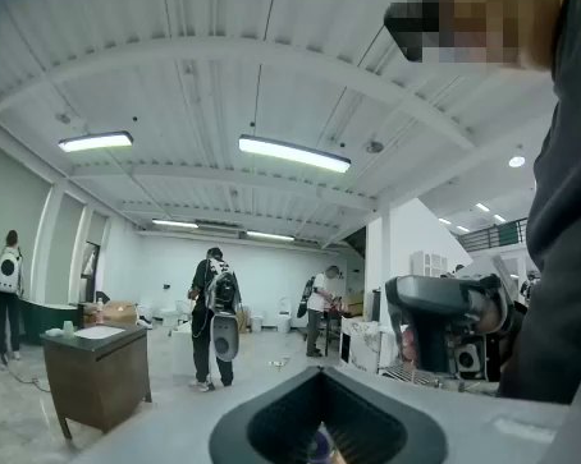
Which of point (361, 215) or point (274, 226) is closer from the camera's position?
point (361, 215)

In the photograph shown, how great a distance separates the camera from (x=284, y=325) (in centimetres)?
443.5

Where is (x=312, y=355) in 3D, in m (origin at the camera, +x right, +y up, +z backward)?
(0.330, -2.037, -2.749)

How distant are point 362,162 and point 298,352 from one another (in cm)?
314.7

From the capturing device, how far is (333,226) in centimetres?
456.8

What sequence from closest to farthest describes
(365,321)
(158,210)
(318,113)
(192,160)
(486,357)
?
(486,357), (318,113), (365,321), (192,160), (158,210)

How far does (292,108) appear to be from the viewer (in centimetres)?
184.3

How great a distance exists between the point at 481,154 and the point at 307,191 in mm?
2296

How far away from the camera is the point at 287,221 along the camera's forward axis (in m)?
4.726

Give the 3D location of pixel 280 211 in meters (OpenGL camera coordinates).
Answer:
(-0.217, 0.462, -4.421)

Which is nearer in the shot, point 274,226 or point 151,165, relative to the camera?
point 151,165

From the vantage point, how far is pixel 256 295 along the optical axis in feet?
16.121

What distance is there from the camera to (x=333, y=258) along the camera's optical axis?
217.22 inches

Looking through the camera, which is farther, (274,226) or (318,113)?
(274,226)

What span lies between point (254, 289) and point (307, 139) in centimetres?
392.7

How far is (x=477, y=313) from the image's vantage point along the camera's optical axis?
0.121 metres

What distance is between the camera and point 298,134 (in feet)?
7.202

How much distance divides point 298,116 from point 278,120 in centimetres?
23.0

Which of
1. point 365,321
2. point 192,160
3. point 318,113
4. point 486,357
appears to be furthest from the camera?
point 192,160

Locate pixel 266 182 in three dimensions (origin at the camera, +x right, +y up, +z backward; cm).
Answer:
(-36.4, 76.5, -300.9)

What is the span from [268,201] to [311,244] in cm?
192.7

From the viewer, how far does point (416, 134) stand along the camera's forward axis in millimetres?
1724

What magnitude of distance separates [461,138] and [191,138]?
307.6 cm
